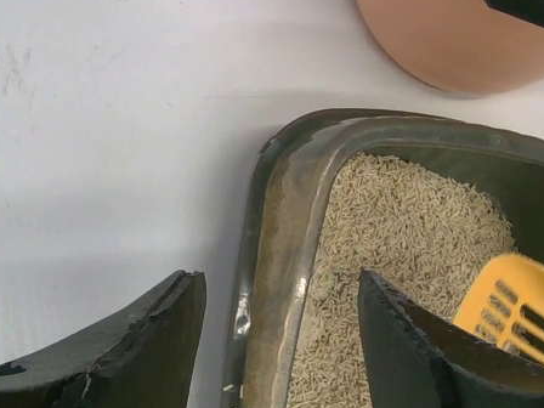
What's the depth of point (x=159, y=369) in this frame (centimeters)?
Approx. 9.9 cm
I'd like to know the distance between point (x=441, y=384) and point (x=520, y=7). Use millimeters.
Approx. 249 mm
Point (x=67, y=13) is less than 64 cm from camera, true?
Yes
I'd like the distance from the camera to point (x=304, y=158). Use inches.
Approx. 10.2 in
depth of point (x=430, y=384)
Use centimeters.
Approx. 7.3 cm
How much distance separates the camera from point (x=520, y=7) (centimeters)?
Approx. 25.2 cm
